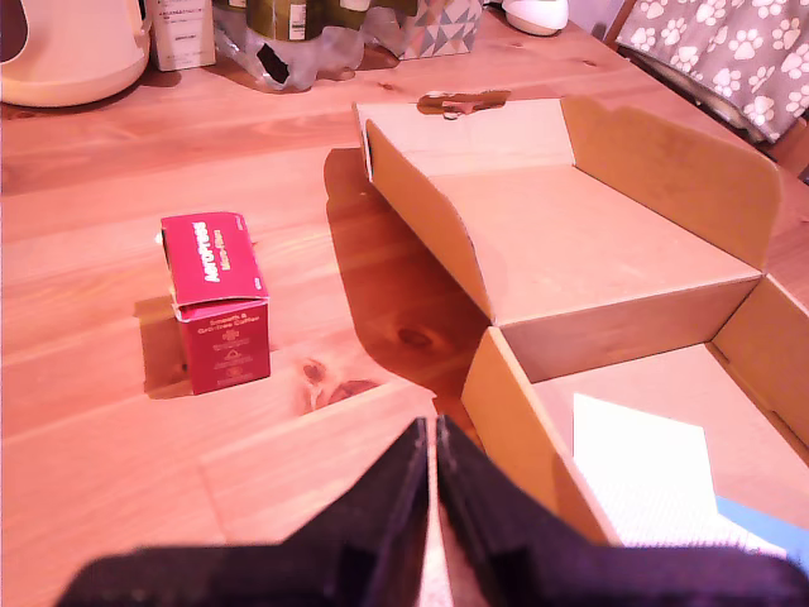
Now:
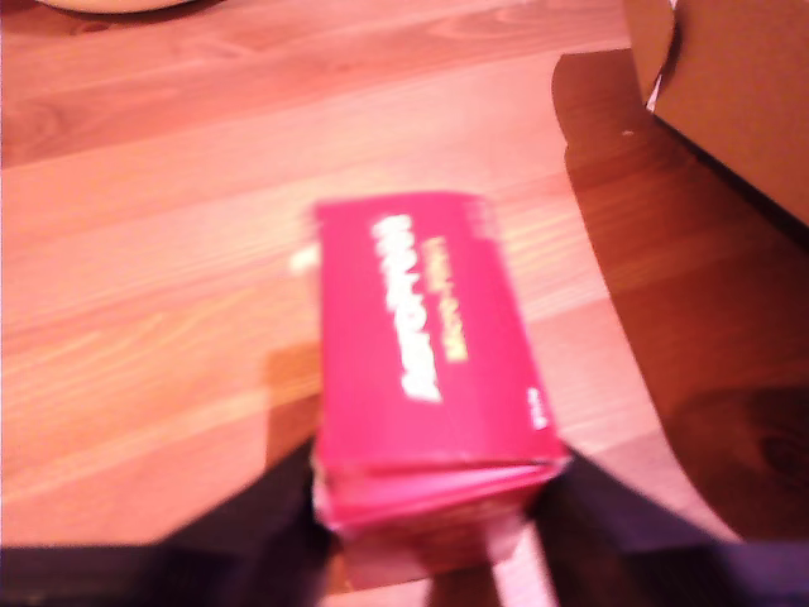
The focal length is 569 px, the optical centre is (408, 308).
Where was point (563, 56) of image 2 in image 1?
[332, 149]
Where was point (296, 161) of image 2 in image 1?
[167, 201]
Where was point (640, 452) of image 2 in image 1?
[342, 336]
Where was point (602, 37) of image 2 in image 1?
[358, 139]
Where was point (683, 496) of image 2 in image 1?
[358, 351]
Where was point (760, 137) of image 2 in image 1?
[401, 195]
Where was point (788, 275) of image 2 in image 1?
[429, 263]
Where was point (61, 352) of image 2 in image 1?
[30, 297]
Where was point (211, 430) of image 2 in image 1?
[122, 331]
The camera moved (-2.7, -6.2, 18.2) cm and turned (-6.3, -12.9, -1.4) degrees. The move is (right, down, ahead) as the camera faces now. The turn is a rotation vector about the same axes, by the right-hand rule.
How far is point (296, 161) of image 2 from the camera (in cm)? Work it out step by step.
In image 1: (167, 201)
Lens distortion: small
Corrected for the turn = (167, 201) rotated by (6.3, 12.9, 1.4) degrees = (306, 140)
Parallax in y = 140 − 161 = -21 px
Pixels from centre = 140 − 308 = -168 px
Depth = (focal length × move down − pixels from centre × move ahead) ÷ parallax = (569 × (-6.2) − (-168) × 18.2) ÷ (-21) = (-3527.8 − (-3057.6)) ÷ (-21) = -470.2 ÷ (-21) = 22.4 cm
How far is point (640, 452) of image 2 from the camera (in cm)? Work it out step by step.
In image 1: (342, 336)
Lens distortion: small
Corrected for the turn = (342, 336) rotated by (6.3, 12.9, 1.4) degrees = (471, 273)
Parallax in y = 273 − 452 = -179 px
Pixels from centre = 273 − 308 = -35 px
Depth = (focal length × move down − pixels from centre × move ahead) ÷ parallax = (569 × (-6.2) − (-35) × 18.2) ÷ (-179) = (-3527.8 − (-637)) ÷ (-179) = -2890.8 ÷ (-179) = 16.1 cm
